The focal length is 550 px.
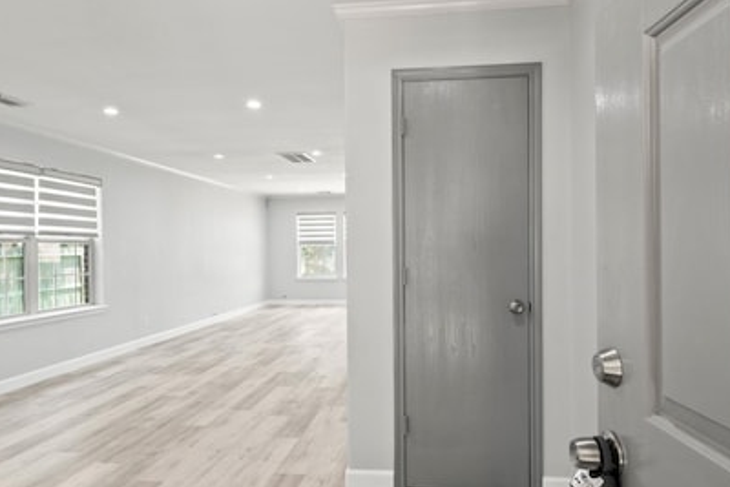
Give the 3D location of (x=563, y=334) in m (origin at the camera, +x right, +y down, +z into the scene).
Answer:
(1.00, 0.46, 2.72)

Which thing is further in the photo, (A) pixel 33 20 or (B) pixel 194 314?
(B) pixel 194 314

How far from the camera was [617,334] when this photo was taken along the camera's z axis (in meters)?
0.80

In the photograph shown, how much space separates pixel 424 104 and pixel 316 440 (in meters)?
2.33

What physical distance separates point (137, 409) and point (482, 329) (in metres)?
3.19

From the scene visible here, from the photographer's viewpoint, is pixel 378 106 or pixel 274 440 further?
pixel 274 440

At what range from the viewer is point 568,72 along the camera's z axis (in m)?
2.68

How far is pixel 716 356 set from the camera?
1.81 feet

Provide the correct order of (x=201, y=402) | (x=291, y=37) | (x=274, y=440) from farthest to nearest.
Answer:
1. (x=201, y=402)
2. (x=274, y=440)
3. (x=291, y=37)

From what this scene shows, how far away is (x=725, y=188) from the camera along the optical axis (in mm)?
530

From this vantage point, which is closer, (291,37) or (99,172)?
(291,37)

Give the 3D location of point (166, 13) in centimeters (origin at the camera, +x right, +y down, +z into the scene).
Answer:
(-101, -118, 284)

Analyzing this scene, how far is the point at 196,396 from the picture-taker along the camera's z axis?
4966 mm

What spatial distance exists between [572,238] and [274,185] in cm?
838

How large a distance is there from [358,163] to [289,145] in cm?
391

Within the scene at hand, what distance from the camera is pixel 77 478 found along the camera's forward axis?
10.5 feet

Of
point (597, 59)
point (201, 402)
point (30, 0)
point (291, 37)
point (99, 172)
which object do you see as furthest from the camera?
point (99, 172)

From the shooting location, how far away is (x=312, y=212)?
1237 cm

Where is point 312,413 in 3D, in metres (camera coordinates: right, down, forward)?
(-0.40, 1.34, 4.38)

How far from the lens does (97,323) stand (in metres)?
6.57

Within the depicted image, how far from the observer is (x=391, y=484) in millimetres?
2863

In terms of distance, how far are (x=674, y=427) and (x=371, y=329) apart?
228 centimetres

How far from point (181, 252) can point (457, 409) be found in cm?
665
